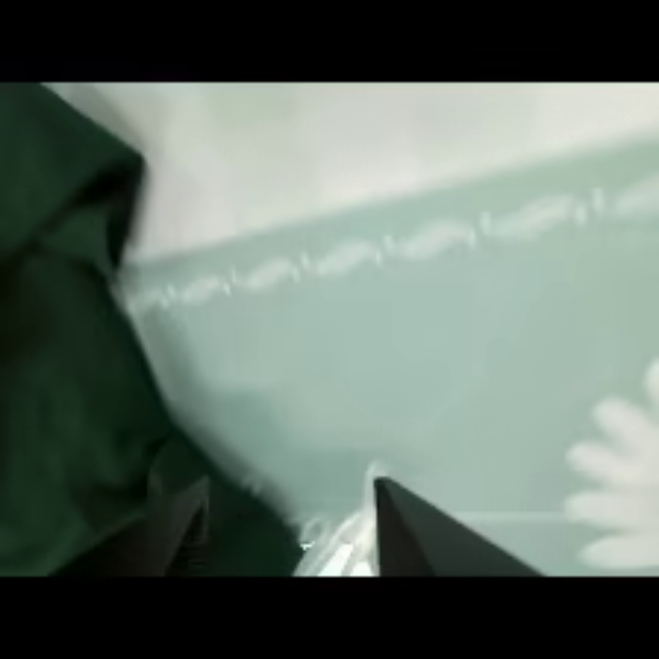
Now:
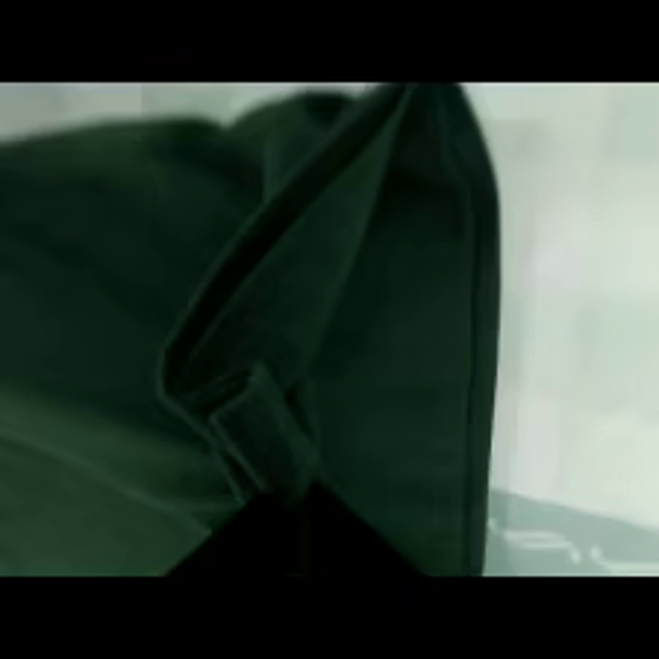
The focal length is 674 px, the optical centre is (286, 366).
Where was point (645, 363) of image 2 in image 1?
out of view
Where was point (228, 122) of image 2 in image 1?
out of view
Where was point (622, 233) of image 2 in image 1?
out of view
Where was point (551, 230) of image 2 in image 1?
out of view
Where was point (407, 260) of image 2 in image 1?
out of view
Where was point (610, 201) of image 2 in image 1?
out of view
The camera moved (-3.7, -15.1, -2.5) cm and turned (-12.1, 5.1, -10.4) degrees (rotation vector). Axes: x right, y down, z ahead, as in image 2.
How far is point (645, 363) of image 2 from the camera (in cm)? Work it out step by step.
Match in image 1: out of view, so can't triangulate
Depth by eye: about 21.3 cm
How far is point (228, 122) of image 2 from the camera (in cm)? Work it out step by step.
Match in image 1: out of view, so can't triangulate
Depth by eye: about 24.4 cm
